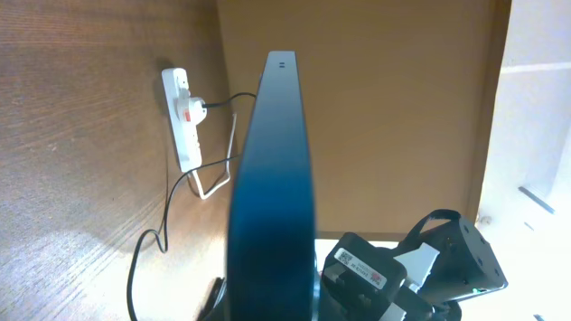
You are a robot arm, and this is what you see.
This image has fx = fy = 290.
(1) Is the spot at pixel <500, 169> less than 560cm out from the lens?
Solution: yes
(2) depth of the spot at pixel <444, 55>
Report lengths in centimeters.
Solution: 83.9cm
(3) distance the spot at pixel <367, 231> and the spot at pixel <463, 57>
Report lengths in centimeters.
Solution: 62.3cm
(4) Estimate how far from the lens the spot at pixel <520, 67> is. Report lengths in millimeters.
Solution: 2175mm
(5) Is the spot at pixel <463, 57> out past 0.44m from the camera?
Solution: yes
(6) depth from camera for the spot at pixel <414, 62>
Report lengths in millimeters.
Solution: 854mm
